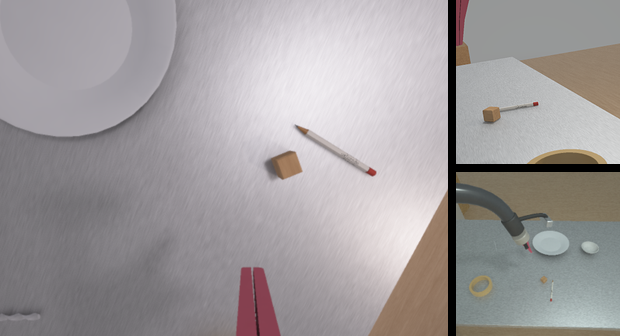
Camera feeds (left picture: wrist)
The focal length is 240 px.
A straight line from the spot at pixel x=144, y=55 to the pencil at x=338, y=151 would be 22.1 centimetres long.
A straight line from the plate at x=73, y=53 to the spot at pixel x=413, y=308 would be 150.7 centimetres long.
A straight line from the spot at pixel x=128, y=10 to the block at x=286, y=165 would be 21.6 centimetres long.
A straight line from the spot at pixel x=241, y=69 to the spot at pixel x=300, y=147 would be 10.4 centimetres long.
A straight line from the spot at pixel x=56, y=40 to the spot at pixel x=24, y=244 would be 21.8 centimetres long.
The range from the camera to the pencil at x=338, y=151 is 26.1 centimetres.
